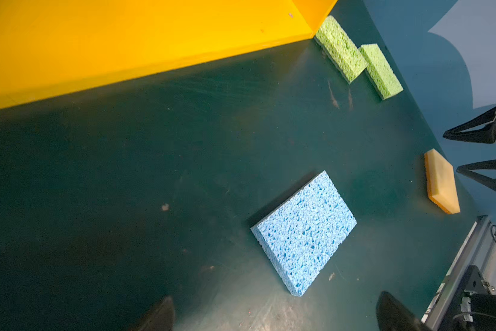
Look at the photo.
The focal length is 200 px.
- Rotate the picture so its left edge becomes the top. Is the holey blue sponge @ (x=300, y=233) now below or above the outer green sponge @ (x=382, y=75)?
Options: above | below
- above
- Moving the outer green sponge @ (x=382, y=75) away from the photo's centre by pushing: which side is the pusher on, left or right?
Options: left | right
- left
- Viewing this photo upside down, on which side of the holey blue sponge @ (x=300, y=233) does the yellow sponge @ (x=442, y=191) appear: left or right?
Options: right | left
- left
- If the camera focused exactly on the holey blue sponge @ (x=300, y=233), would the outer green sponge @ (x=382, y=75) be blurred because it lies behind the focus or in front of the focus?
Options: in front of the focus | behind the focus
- behind the focus
